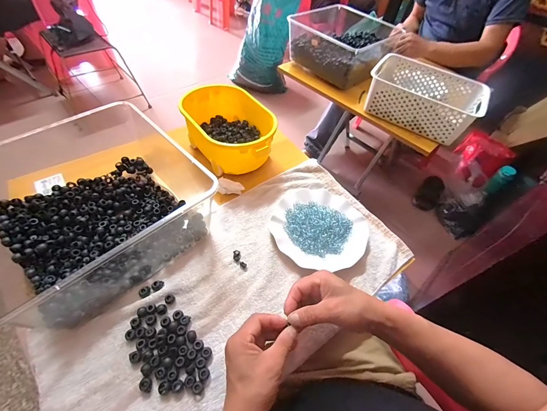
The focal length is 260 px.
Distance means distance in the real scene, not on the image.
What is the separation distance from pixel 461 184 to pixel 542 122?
43.3cm

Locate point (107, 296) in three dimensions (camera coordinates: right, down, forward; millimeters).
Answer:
(-247, 135, 393)

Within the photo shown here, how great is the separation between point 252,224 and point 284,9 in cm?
134.5

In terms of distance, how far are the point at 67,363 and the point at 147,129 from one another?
148.8 centimetres

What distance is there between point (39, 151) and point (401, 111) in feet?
5.36

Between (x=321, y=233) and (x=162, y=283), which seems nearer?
(x=162, y=283)

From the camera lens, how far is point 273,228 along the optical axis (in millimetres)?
501

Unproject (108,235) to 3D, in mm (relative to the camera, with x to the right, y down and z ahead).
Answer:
(-294, 53, 469)

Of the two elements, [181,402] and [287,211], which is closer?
[181,402]

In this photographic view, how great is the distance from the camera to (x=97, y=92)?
5.314 ft

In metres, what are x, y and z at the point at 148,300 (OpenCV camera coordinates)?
(-0.196, 0.148, 0.414)

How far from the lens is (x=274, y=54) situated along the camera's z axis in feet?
5.17

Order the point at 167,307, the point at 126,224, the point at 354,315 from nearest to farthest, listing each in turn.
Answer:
the point at 354,315
the point at 167,307
the point at 126,224

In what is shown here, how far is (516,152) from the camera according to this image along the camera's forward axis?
4.080ft

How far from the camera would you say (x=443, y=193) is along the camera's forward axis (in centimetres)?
124.8

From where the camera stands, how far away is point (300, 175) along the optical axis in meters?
0.62

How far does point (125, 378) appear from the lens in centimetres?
35.6

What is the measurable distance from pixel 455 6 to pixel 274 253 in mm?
1260

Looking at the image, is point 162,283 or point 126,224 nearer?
point 162,283

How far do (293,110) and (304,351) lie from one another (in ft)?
5.63

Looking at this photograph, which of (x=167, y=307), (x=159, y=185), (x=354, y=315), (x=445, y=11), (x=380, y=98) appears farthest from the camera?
(x=445, y=11)

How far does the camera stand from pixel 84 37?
124.5 cm

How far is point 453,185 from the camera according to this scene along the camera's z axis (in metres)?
1.25
